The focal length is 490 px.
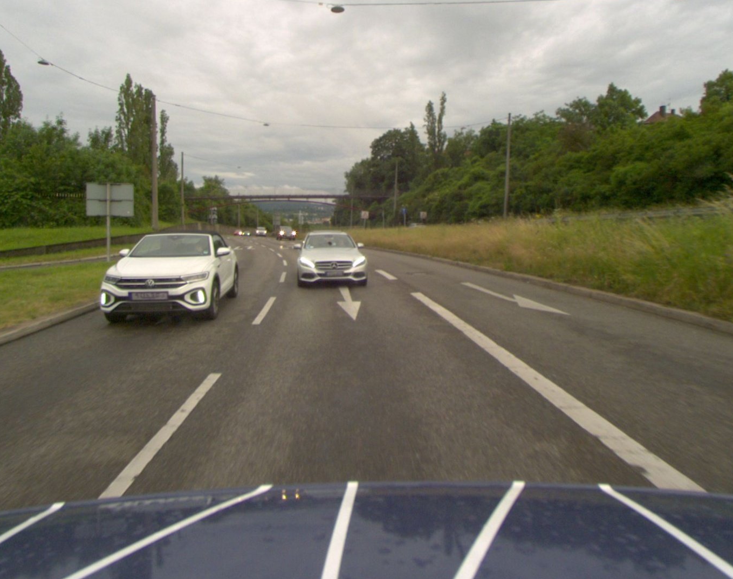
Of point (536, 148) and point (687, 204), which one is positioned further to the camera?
point (536, 148)

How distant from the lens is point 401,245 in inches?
1079

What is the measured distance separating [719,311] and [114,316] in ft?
30.1

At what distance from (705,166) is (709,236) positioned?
24.3 meters

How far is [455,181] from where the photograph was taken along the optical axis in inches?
2747

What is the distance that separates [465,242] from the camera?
70.2 feet

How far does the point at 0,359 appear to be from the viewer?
21.3 feet

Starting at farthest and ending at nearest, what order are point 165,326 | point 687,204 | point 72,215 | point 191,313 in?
point 72,215
point 687,204
point 165,326
point 191,313

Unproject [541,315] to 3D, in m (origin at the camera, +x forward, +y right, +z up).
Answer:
(9.34, 3.25, -0.43)

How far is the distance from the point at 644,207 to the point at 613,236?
85.4 ft

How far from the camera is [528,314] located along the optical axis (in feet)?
30.9

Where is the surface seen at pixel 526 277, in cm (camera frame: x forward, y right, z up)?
(1413, 455, 41)

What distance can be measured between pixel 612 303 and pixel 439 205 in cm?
5703

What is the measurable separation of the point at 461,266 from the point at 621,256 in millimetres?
8556

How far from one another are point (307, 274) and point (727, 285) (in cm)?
833

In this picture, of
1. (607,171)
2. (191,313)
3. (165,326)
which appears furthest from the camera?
(607,171)

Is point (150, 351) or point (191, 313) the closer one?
point (150, 351)

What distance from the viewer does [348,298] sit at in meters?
11.4

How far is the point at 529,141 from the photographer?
205 feet

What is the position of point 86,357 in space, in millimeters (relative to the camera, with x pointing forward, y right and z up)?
(6571, -3731, -873)

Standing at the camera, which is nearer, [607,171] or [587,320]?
[587,320]

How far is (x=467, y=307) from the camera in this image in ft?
34.5

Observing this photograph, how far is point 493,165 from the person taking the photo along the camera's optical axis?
218 ft
